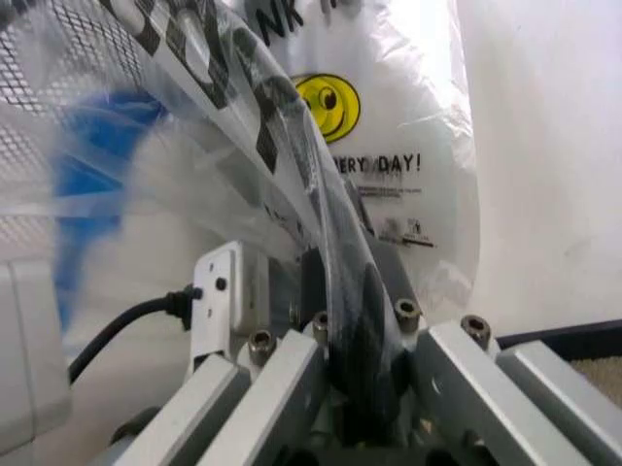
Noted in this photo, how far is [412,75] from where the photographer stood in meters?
0.287

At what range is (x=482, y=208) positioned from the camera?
0.412m

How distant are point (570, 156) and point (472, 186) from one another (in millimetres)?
196

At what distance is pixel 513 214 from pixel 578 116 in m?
0.105

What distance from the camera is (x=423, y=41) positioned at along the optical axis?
0.910 feet

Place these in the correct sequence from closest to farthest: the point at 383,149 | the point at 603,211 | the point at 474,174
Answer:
the point at 474,174
the point at 383,149
the point at 603,211

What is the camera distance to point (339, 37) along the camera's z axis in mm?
310

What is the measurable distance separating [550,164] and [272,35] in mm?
353

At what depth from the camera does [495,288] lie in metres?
0.458

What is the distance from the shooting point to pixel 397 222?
36.6 cm

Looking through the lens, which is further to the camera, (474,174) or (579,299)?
(579,299)

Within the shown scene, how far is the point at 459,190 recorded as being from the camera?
298 mm

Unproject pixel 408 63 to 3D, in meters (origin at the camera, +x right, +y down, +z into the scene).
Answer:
(0.091, -0.116, 0.286)

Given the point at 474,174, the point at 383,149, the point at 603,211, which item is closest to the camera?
the point at 474,174

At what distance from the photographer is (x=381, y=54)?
0.295 metres

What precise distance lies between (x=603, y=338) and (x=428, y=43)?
0.457 m

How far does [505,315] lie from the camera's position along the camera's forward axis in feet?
1.556

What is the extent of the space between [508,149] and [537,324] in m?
0.229

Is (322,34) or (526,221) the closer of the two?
(322,34)

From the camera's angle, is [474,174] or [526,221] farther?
[526,221]

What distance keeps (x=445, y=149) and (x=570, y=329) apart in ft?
1.195

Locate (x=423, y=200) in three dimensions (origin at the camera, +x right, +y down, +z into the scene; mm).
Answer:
(120, -26, 328)

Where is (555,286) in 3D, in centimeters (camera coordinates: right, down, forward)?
(35.6, 5.7, 45.0)
